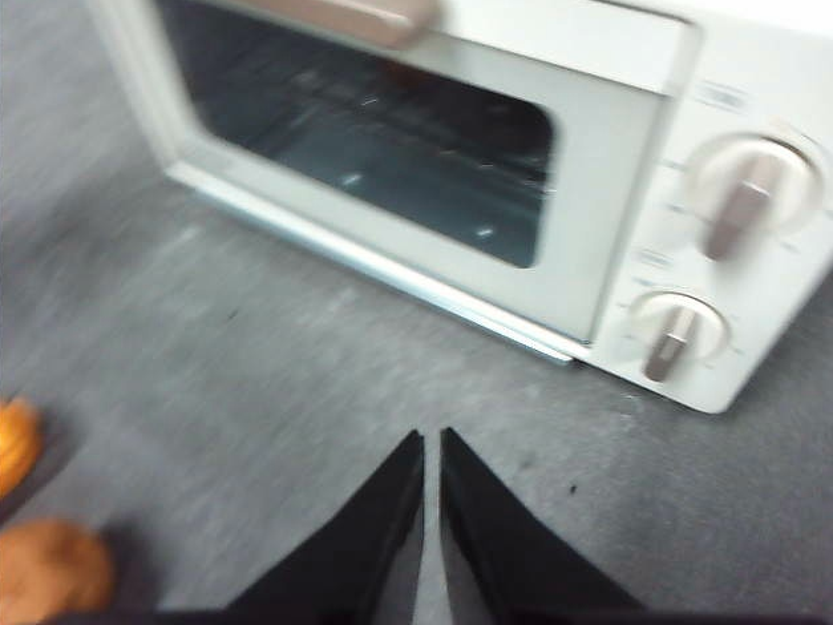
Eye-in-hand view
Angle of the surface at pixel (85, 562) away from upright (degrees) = 34
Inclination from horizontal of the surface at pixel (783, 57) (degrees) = 89
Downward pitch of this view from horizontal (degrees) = 52
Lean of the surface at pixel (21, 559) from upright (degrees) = 69
